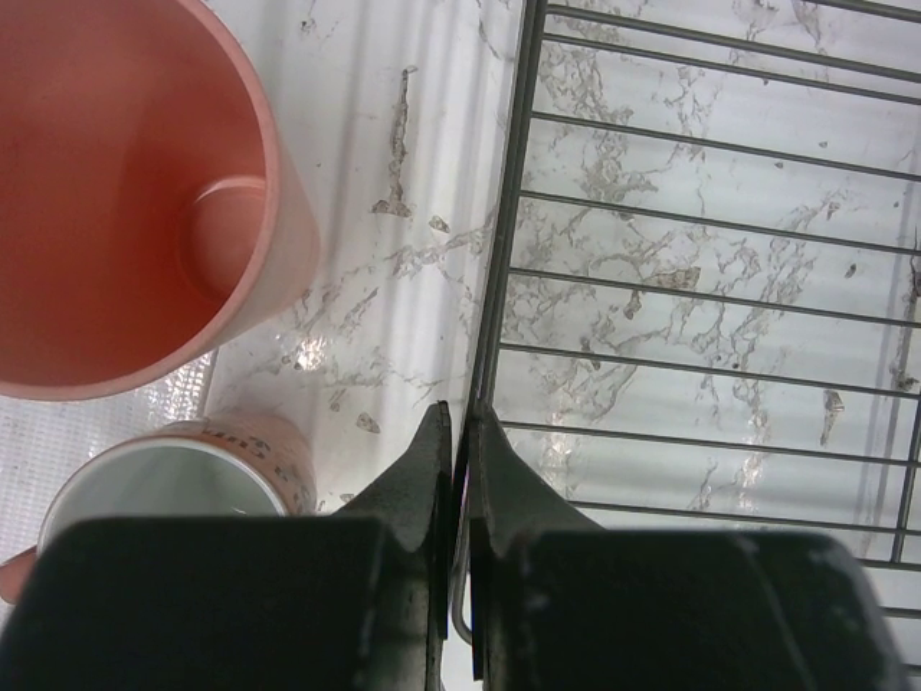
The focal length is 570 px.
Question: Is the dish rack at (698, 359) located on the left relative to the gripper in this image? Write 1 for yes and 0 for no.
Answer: 0

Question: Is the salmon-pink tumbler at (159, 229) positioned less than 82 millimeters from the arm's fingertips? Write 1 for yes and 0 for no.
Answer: 0

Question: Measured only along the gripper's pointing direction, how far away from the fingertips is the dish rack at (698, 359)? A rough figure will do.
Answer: The remaining forward travel before the fingers are even with the dish rack at (698, 359) is 8 centimeters.

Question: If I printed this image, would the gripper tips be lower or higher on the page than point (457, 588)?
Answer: The gripper tips are higher in the image.

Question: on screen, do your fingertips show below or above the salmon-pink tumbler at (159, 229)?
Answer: The fingertips appear below the salmon-pink tumbler at (159, 229) in the picture.

